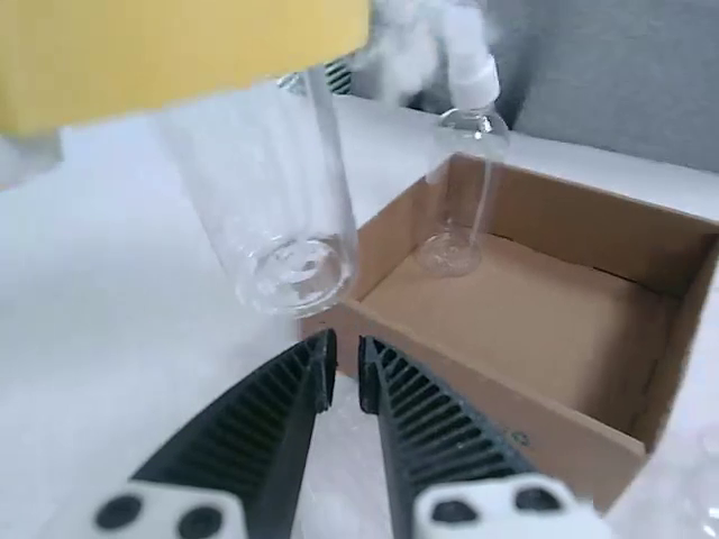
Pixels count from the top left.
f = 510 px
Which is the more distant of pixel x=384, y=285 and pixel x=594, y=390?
That would be pixel x=384, y=285.
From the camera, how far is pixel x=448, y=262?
Looks like 0.325 m.
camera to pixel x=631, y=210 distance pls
0.285 m.
